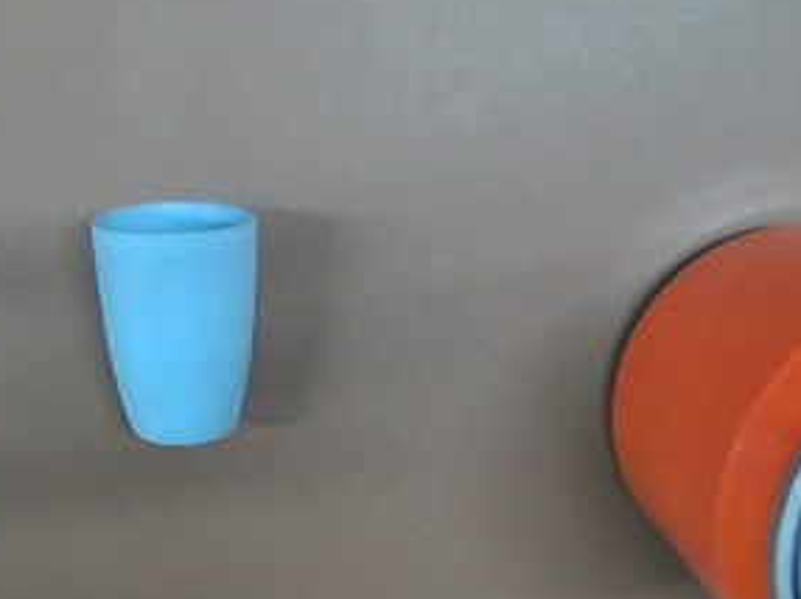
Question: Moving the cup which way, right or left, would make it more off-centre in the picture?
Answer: left

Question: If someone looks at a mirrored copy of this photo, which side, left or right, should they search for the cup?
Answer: right

